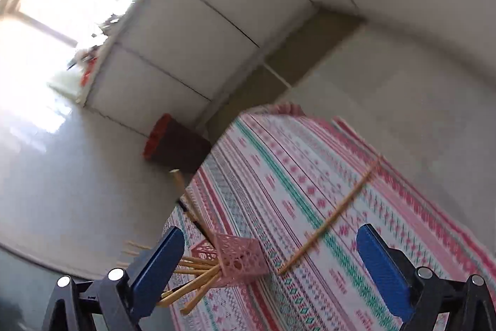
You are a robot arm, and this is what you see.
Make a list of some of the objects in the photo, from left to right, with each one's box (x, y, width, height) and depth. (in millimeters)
1. brown bin: [143, 114, 68, 59]; 942 mm
2. pink plastic basket: [191, 233, 78, 54]; 308 mm
3. wooden stick: [278, 156, 104, 119]; 296 mm

